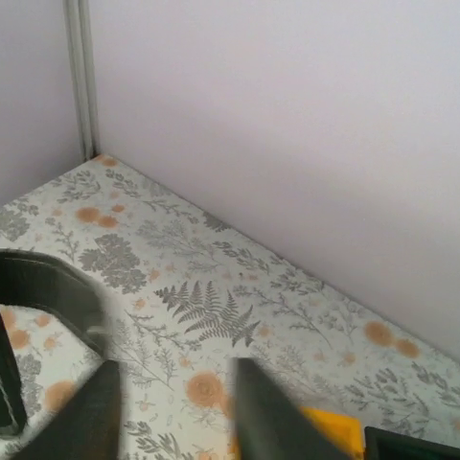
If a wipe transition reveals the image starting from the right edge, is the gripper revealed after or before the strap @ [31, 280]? Before
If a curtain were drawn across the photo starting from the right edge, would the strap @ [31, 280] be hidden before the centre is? No
